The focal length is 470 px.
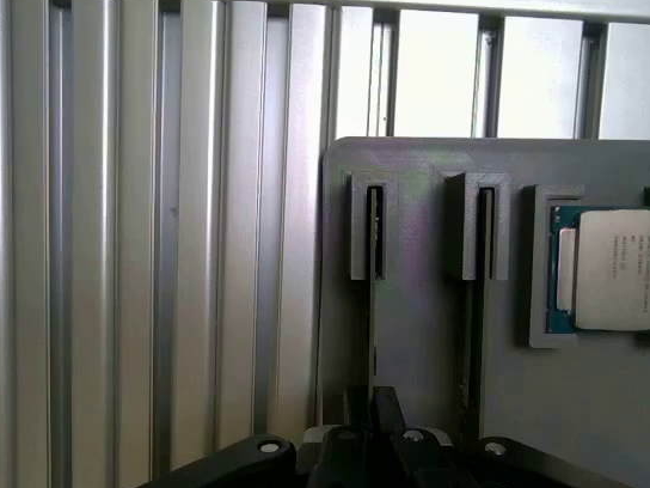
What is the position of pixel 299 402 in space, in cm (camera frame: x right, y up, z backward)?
(-1.0, -6.2, -18.1)

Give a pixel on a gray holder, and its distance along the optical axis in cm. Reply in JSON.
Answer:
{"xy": [595, 428], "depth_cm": 17.4}

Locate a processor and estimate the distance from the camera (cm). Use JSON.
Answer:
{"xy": [621, 270], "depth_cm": 15.9}

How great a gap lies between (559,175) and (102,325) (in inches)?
7.17

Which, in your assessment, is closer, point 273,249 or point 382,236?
point 382,236

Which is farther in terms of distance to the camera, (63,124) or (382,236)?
(63,124)

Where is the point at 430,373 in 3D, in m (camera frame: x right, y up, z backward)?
(0.040, -0.049, -0.174)

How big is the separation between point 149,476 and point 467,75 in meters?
0.20

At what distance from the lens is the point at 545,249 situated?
16.3 cm

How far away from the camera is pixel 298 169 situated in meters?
0.18

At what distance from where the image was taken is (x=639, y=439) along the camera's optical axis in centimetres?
17.5

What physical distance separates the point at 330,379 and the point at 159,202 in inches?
3.71

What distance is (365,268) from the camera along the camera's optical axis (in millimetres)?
154

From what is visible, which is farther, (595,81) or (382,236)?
(595,81)

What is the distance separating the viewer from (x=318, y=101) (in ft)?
0.59

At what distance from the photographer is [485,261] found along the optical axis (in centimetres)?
14.7

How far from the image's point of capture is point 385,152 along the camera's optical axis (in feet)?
0.57

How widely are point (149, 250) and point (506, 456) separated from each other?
0.14 m

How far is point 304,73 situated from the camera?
17.9 cm
